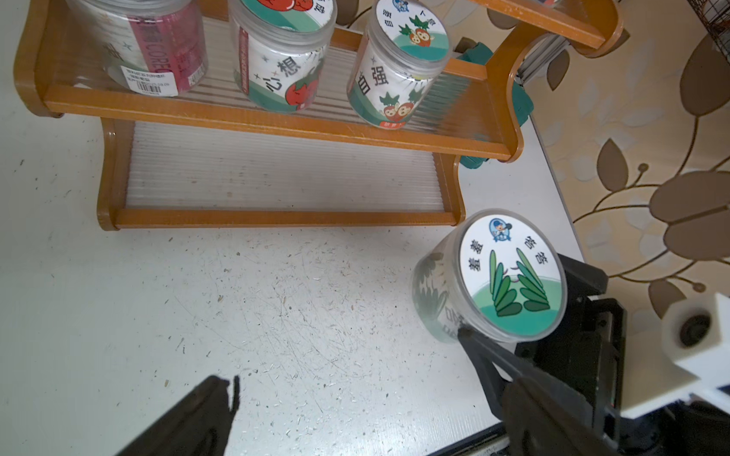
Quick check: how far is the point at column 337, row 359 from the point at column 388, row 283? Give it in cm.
12.4 centimetres

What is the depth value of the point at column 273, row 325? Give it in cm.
36.8 centimetres

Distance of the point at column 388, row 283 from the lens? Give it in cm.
44.0 centimetres

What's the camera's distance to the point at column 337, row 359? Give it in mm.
381 millimetres

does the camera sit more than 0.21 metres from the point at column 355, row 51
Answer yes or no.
Yes

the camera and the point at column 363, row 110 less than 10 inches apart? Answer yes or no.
No

